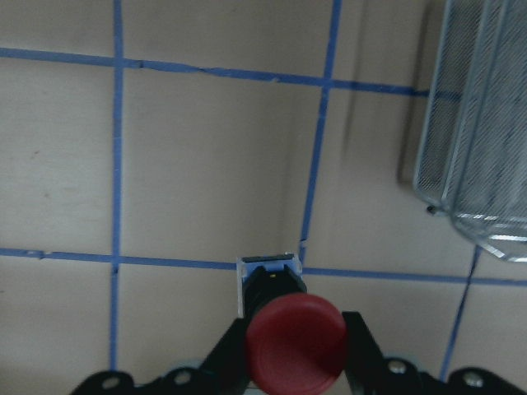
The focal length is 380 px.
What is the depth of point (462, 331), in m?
0.553
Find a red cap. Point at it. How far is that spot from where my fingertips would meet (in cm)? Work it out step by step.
Where the fingertips would meet: pixel (293, 335), depth ≈ 16.0 cm
Red cap: pixel (295, 337), depth ≈ 13.4 cm
Forward = object depth - fingertip depth = 13.4 - 16.0 = -2.6 cm
Right of the fingertips ≈ -0.1 cm
Down from the fingertips ≈ -0.9 cm
Straight-line distance = √(forward² + right² + down²) = √((-2.6)² + (-0.1)² + (-0.9)²) = 2.8 cm
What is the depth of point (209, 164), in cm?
46.8
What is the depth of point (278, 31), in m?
0.432
